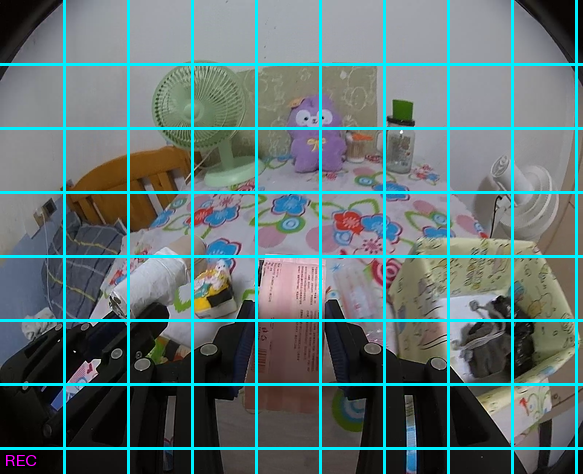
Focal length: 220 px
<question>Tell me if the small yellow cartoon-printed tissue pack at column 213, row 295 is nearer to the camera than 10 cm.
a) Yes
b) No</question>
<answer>b</answer>
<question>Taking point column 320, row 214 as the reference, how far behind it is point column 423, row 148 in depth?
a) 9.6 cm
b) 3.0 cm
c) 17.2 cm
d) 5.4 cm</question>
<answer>c</answer>
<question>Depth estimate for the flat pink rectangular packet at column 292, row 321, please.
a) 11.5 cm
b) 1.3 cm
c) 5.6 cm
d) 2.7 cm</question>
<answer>a</answer>
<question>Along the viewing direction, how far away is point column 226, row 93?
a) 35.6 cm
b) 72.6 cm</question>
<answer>a</answer>
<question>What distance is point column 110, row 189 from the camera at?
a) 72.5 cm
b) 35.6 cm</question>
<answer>a</answer>
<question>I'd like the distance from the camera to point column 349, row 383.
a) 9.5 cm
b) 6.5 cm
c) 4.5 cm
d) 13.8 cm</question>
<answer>b</answer>
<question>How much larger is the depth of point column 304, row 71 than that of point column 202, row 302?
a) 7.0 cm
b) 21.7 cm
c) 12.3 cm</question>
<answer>b</answer>
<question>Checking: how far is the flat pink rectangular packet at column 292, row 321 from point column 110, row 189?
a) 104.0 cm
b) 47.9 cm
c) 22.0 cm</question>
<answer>a</answer>
